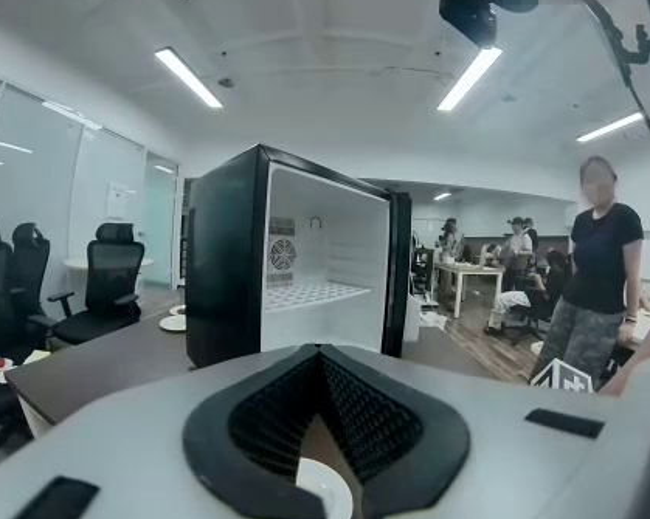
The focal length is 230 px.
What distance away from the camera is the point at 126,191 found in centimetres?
263.3

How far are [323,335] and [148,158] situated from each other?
161.19 inches

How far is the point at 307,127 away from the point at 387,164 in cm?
144.8

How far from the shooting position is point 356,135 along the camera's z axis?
3.482 metres

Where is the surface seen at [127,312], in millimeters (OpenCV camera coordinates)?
(-1418, 421, 1396)

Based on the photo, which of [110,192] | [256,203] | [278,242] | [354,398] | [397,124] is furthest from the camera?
[397,124]

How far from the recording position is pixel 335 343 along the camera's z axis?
2.257ft

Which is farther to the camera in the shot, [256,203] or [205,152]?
[205,152]

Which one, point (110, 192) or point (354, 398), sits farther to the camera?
point (110, 192)

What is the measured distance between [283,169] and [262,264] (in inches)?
5.97

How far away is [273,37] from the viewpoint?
7.314ft

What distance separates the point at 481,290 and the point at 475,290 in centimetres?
12.1

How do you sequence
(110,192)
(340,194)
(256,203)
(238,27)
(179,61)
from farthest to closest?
(110,192) > (238,27) > (179,61) > (340,194) > (256,203)

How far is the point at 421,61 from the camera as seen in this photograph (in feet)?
8.125

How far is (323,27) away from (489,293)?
504.2 cm

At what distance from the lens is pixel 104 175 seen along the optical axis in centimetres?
221.5

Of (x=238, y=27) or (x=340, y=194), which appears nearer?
(x=340, y=194)

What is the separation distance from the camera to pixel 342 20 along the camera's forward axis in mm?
1971

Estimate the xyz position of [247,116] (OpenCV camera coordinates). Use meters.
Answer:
(-1.349, -2.472, 3.508)

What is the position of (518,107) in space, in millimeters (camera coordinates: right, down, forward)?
(3382, -2494, 2881)

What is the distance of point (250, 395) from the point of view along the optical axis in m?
0.071

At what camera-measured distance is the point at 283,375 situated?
88 mm

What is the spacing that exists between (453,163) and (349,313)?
153.77 inches
